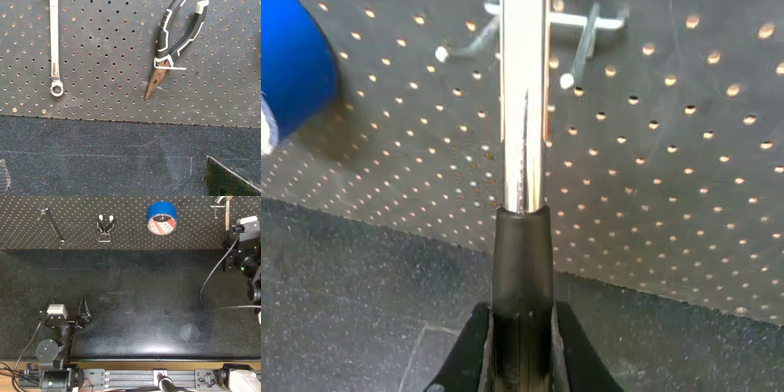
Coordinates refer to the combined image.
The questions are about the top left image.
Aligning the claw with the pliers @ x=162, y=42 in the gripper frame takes 76 millimetres to the right and 8 millimetres up.
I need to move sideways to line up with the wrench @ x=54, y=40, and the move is 88 millimetres to the left.
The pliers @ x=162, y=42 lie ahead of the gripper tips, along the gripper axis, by 242 millimetres.
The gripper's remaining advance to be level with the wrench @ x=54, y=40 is 241 millimetres.
